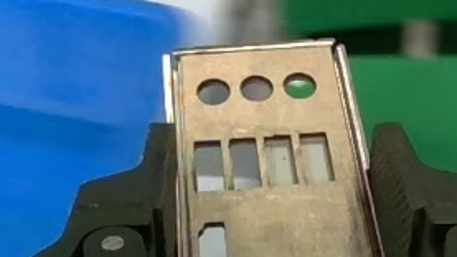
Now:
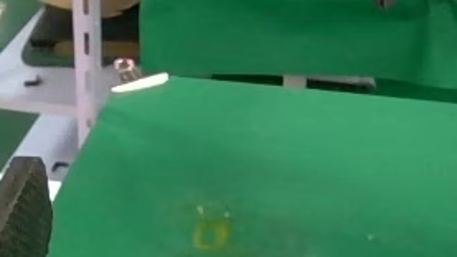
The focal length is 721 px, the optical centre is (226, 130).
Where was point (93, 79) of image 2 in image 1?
hidden
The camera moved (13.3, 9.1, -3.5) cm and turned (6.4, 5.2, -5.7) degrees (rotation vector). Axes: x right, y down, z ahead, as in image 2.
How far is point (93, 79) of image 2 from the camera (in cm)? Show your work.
Match in image 1: hidden, so can't triangulate
Depth by eye ≈ 84.4 cm
